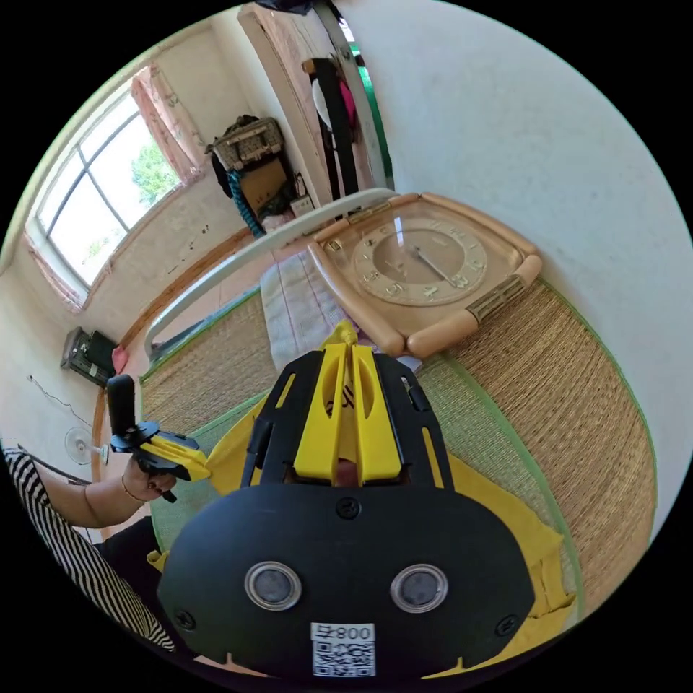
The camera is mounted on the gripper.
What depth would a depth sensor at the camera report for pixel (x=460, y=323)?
Around 26.5 cm
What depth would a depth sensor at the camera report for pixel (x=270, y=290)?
Around 50.3 cm
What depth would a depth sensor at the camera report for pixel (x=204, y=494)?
Around 31.0 cm
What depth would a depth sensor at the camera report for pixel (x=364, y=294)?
Around 39.4 cm
